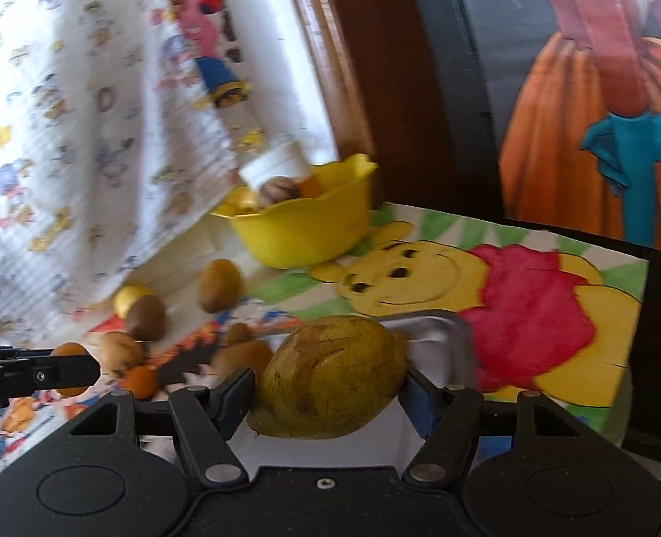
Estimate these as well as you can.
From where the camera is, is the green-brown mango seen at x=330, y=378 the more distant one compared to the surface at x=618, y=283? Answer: No.
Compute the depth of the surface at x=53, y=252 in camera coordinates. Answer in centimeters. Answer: The surface at x=53, y=252 is at a depth of 32.7 centimeters.
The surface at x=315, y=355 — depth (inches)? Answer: Relative to the camera, the surface at x=315, y=355 sits at a depth of 4.5 inches.
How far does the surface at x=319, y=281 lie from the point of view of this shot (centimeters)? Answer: The surface at x=319, y=281 sits 39.8 centimeters from the camera.
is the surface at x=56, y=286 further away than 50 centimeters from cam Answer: No.
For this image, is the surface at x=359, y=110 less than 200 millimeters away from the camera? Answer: No.
